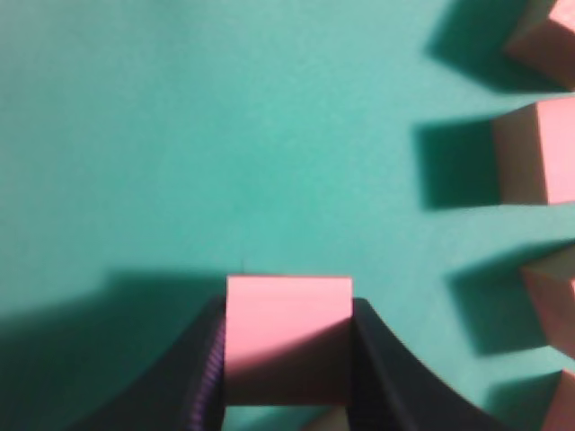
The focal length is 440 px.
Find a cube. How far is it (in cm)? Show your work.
Position in the image: (534, 136)
Endpoints: (534, 103), (534, 203)
Apparent size = 203 - 103 = 100 px
Actual size ≈ 3.0 cm
Distance from the camera = focal length · actual size / apparent size = 440 · 3.0 / 100 = 13.2 cm
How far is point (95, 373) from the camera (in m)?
0.16
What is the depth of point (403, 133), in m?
0.16
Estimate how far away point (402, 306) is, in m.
0.16
